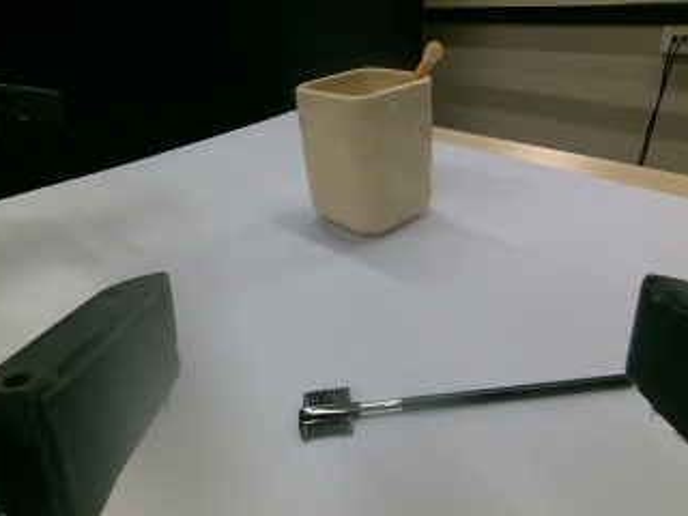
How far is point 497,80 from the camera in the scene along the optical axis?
59.20 inches

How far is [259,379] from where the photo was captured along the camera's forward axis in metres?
0.252

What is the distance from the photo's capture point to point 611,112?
131.6cm

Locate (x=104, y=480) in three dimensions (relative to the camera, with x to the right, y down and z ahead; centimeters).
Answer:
(-3.4, 3.2, 6.7)

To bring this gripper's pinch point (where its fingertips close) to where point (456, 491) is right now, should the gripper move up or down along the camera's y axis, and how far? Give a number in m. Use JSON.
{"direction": "down", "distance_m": 0.086}

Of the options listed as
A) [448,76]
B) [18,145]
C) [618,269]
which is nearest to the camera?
[618,269]

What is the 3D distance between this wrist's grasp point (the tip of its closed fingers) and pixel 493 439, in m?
0.129

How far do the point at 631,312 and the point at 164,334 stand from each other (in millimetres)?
267

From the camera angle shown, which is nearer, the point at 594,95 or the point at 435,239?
the point at 435,239

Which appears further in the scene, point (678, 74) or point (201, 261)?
point (678, 74)

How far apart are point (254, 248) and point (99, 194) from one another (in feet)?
0.805

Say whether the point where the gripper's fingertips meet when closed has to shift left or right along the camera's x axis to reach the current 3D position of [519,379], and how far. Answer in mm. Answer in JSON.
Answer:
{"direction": "right", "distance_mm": 76}

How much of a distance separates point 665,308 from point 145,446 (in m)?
0.225

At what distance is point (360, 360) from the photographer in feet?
0.838

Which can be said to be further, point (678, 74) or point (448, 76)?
point (448, 76)

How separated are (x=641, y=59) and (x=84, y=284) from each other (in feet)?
4.659

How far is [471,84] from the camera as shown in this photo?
5.152ft

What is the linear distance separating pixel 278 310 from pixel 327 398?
3.48 inches

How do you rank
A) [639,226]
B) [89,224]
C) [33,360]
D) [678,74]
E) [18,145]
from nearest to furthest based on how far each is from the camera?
1. [33,360]
2. [639,226]
3. [89,224]
4. [18,145]
5. [678,74]

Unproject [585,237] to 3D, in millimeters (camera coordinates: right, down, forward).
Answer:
(177, -15, 335)

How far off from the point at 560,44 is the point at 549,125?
0.784 ft

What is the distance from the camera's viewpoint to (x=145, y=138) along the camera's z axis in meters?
0.900

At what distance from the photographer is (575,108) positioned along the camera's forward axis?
138.1 centimetres

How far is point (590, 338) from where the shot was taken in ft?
0.817

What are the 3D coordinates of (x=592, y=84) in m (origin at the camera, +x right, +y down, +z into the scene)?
(0.717, -0.500, 1.319)

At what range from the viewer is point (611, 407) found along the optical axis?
0.692 feet

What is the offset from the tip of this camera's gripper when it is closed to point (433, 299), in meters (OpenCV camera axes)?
(0.044, 0.018, 0.182)
